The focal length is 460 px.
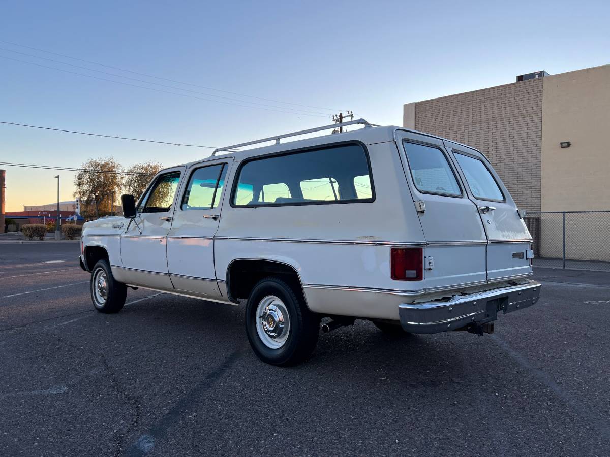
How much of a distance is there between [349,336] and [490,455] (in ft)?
9.41

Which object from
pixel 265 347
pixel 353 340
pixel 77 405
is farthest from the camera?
pixel 353 340

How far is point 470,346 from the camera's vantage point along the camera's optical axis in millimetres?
5098

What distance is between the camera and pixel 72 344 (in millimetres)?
5121

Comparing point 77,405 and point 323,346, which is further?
point 323,346

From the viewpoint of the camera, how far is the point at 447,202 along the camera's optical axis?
3.86 meters

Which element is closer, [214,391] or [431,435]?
[431,435]

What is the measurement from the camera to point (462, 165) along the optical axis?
4668 mm

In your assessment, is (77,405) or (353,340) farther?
(353,340)

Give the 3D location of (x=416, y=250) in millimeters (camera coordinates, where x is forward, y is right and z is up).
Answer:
(3418, 834, -162)

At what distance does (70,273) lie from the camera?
1236cm

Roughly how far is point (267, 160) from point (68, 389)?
9.06ft

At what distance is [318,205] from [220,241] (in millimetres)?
1363

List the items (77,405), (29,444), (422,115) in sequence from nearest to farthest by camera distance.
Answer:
(29,444) < (77,405) < (422,115)

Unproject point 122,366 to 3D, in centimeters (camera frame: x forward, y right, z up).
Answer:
(435, -175, -132)

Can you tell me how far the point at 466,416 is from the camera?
10.7 feet

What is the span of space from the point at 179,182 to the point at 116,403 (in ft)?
9.70

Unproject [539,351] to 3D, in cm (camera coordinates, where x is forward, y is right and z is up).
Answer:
(495, 255, -133)

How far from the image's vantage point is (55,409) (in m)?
3.39

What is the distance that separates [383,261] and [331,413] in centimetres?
117

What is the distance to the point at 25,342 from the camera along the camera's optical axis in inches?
205

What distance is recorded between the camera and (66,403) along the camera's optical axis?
349 cm

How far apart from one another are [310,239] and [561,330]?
4.02 m
